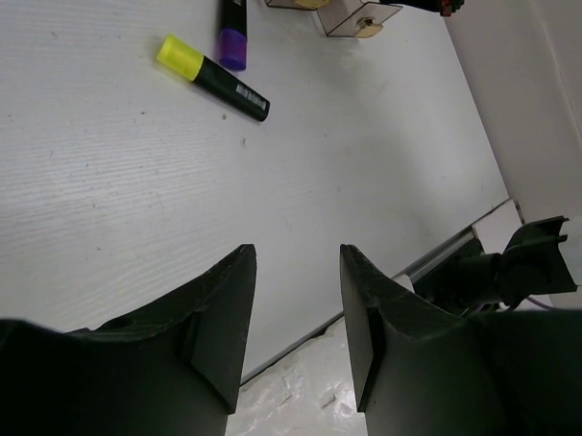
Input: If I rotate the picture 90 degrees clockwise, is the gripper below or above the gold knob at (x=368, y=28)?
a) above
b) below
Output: a)
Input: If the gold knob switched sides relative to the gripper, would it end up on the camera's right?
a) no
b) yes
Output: a)
